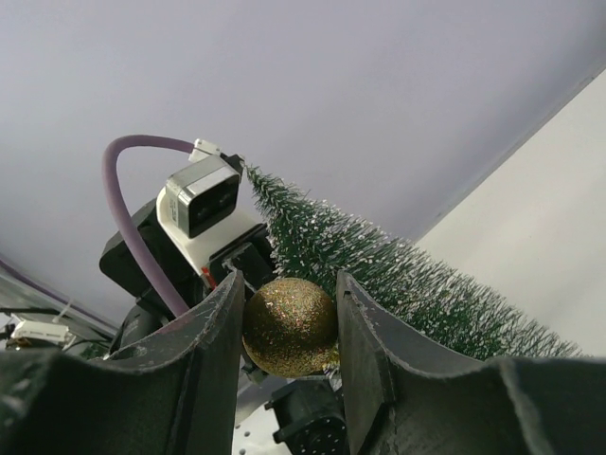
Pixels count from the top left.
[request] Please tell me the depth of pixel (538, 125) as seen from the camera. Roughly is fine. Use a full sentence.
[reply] Relative to the camera, pixel (538, 125) sits at a depth of 25 inches.
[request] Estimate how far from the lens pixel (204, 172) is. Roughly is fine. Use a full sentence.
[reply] The picture puts pixel (204, 172) at a depth of 9 inches.
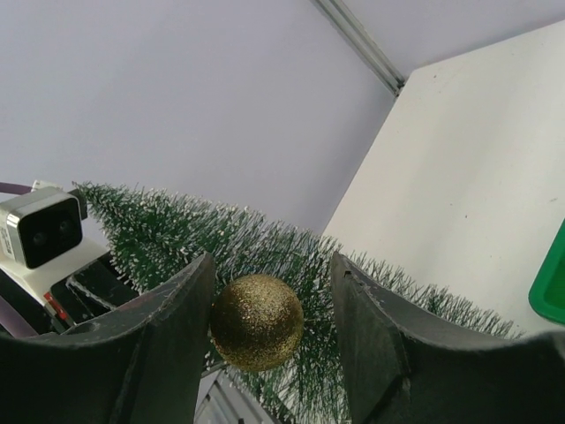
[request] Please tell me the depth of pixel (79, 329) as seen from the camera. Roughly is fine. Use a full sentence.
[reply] Relative to the camera, pixel (79, 329) sits at a depth of 3 inches.
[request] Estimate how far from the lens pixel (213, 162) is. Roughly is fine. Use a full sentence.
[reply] The picture puts pixel (213, 162) at a depth of 25 inches.
